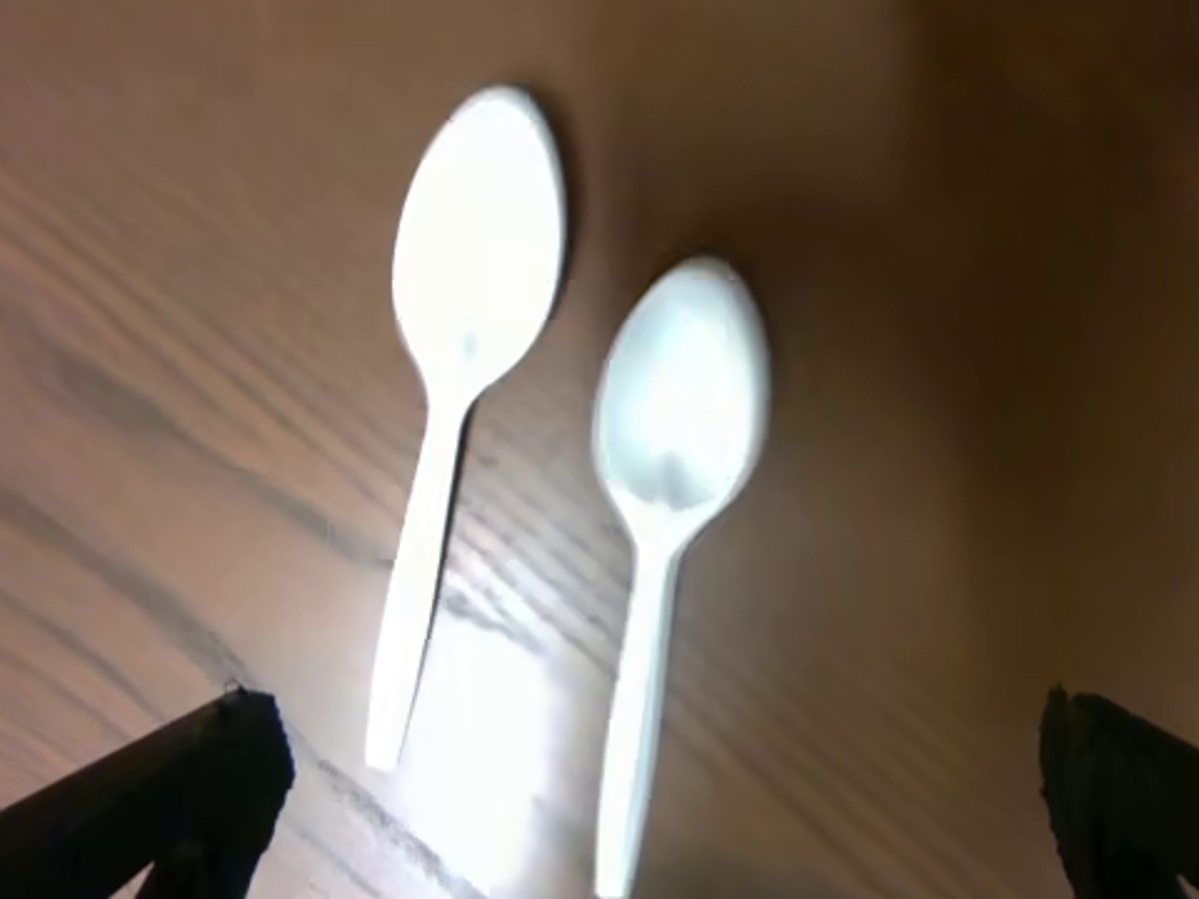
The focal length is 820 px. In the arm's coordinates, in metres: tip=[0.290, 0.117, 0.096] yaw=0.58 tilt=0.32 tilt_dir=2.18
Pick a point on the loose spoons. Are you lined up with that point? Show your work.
Loose spoons: pixel (470, 275)
Where the gripper would land: (654, 529)
Gap right in the picture ≈ -0.043 m
Gap up in the picture ≈ 0.060 m
Picture right, in the arm's axes = (cos(yaw), sin(yaw)) = (cos(0.58), sin(0.58)) = (0.836, 0.548)
Picture up, in the arm's axes = (-sin(yaw), cos(yaw)) = (-0.548, 0.836)
Move = gap right · picture right + gap up · picture up = -0.043 · (0.836, 0.548) + 0.060 · (-0.548, 0.836) = (-0.069, 0.027) m
New position = tip + move = (0.290, 0.117) + (-0.069, 0.027) = (0.221, 0.144) m
Length of the move = √((-0.069)² + 0.027²) = 0.074 m
Lined up (within 0.02 m)? 0.074 ≥ 0.02, so no
